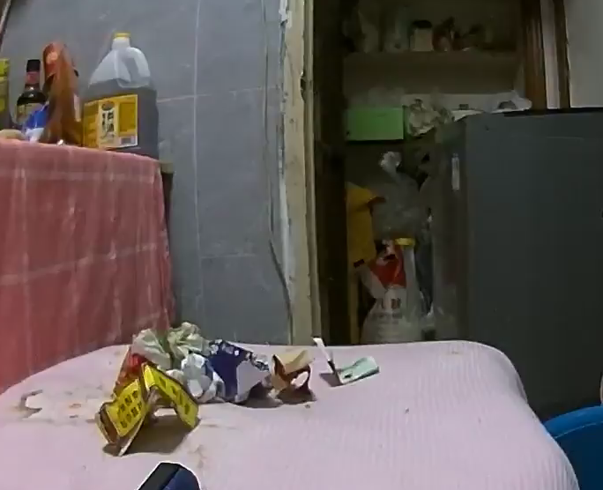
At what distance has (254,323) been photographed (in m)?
0.982

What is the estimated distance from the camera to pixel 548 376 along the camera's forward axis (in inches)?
49.82

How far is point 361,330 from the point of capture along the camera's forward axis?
6.191ft

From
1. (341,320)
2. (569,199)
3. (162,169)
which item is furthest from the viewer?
(341,320)

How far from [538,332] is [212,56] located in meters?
0.998

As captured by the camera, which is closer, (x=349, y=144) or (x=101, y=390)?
(x=101, y=390)

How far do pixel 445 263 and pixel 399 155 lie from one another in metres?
0.523

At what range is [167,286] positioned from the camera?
2.991ft

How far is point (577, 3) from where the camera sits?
5.408ft

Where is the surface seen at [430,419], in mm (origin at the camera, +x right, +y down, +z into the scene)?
(78, 109, 317)

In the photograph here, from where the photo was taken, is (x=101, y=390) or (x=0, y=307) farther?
(x=0, y=307)

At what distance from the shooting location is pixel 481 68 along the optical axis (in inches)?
82.65

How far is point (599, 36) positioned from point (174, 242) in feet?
4.767

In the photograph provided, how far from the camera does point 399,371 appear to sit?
1.408ft

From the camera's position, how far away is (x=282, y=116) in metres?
0.953

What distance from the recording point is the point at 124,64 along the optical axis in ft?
3.025

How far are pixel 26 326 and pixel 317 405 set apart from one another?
358mm

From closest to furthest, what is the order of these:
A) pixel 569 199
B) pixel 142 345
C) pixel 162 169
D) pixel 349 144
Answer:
pixel 142 345, pixel 162 169, pixel 569 199, pixel 349 144

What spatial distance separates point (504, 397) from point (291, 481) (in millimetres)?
172

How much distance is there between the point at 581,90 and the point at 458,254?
2.930 feet

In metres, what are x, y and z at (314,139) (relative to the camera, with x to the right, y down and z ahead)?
(0.020, -0.198, 1.012)

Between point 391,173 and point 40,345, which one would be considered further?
point 391,173

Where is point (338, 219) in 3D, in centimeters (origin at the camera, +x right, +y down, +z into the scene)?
(12.0, -8.3, 180.0)
